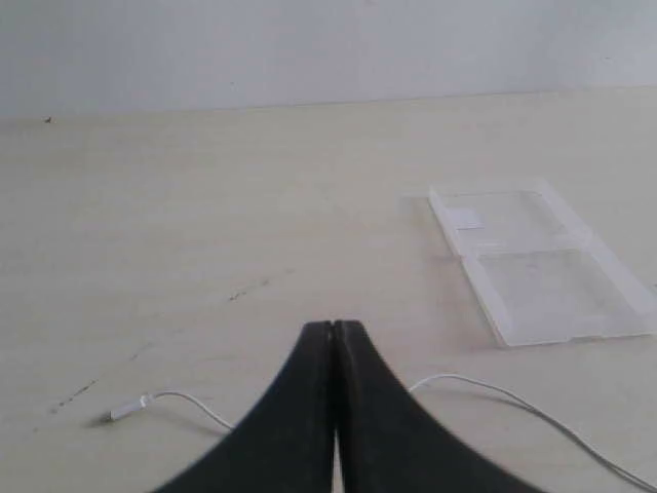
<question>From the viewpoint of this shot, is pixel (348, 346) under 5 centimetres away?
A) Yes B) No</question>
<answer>B</answer>
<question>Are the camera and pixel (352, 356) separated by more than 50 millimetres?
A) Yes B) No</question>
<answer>A</answer>
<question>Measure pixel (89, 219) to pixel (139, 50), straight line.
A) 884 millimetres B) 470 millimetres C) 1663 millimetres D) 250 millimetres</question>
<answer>D</answer>
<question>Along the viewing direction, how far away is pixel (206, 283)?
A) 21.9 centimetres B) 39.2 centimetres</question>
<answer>B</answer>
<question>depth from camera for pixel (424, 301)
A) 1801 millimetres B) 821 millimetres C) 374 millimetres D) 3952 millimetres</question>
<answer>C</answer>
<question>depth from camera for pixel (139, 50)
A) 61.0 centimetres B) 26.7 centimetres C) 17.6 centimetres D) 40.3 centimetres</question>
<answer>A</answer>
